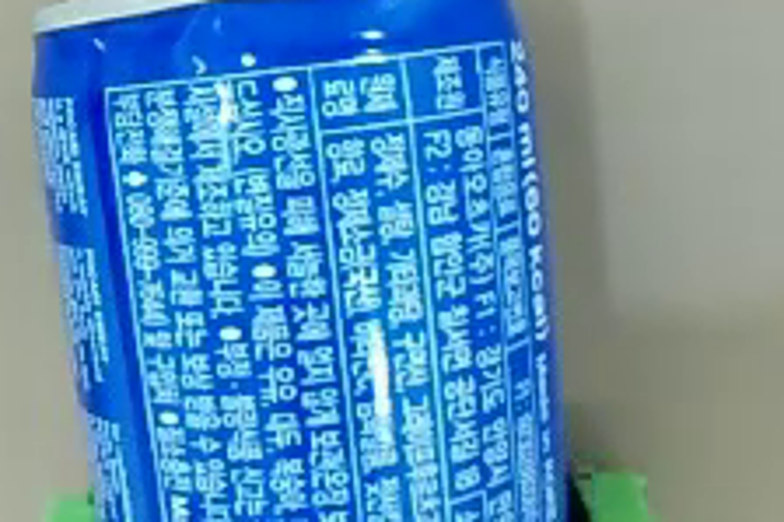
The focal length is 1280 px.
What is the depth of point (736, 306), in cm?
14.0
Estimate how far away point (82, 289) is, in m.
0.117
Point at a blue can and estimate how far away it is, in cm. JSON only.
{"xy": [309, 373], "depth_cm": 10.7}
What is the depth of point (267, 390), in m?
0.107
